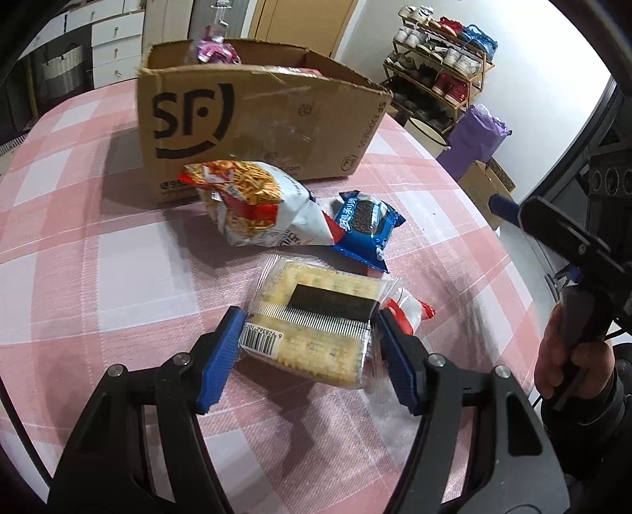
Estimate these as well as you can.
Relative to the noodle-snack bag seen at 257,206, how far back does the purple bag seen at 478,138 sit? Approx. 45.1 inches
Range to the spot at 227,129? Approx. 6.7 inches
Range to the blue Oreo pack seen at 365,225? Approx. 8.9 inches
